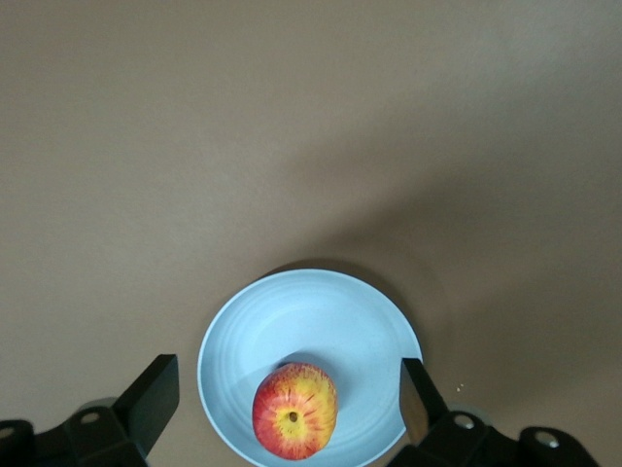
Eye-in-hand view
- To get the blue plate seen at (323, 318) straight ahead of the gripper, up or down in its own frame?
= down
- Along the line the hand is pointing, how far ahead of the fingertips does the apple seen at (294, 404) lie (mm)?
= 129
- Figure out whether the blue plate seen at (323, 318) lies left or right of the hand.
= right
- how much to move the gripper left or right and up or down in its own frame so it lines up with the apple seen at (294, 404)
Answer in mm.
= left by 5; down by 82
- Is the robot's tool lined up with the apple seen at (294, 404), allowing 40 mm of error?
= No.
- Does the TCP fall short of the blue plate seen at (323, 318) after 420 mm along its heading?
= No.
